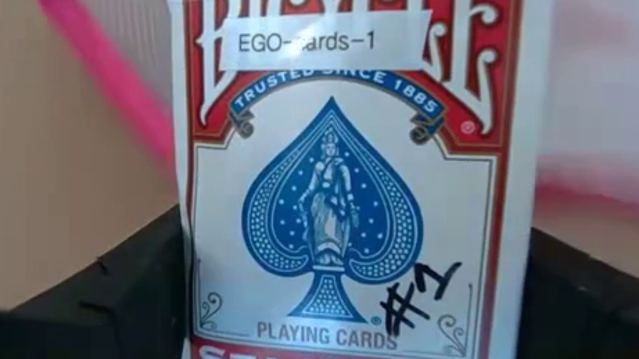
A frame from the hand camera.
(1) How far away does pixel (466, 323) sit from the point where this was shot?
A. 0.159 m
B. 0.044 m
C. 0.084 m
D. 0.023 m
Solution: C.
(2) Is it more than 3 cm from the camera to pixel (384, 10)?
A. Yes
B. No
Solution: A.
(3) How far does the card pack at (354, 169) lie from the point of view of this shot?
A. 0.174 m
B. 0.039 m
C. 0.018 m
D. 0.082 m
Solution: D.
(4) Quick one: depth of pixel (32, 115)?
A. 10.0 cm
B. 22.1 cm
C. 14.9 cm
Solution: B.
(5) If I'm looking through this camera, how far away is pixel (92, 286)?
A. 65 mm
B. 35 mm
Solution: A.
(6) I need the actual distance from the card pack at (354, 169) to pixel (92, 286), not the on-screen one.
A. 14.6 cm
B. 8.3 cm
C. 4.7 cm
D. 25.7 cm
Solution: C.
